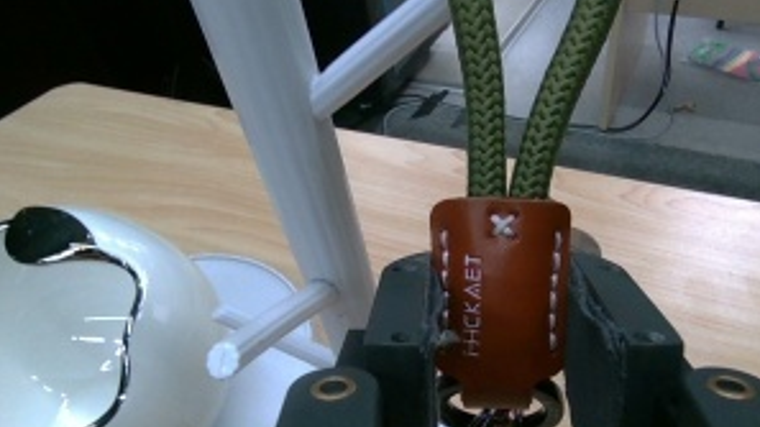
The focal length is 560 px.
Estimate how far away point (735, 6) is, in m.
1.198
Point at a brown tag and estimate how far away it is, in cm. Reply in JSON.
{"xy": [497, 236], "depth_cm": 8.6}
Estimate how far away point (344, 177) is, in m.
0.136
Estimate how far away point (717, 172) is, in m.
1.347
